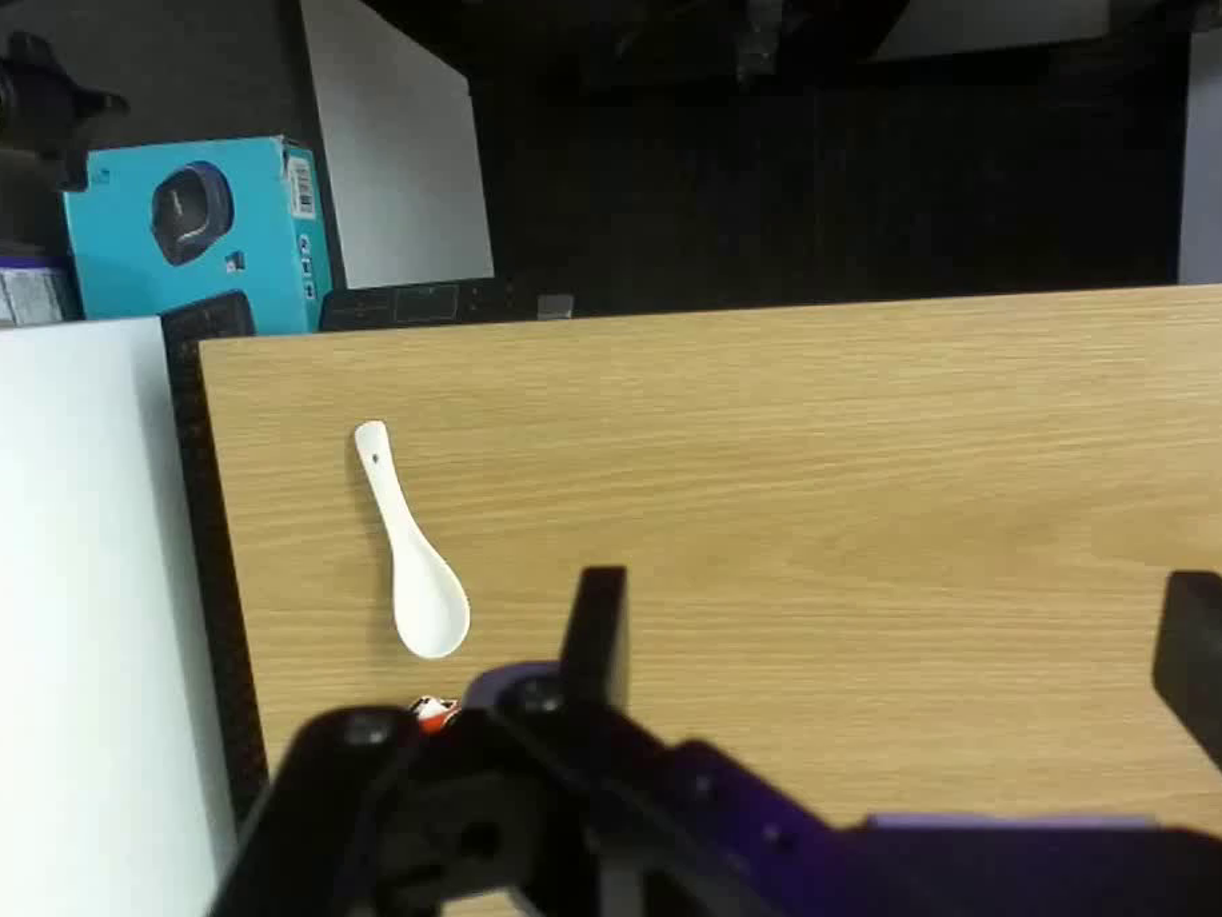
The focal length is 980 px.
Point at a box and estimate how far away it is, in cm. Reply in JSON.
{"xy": [199, 215], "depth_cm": 59.1}
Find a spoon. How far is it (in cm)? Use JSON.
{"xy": [430, 602], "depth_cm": 53.6}
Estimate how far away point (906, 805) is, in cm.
61.2
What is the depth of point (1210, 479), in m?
0.564
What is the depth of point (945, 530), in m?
0.574
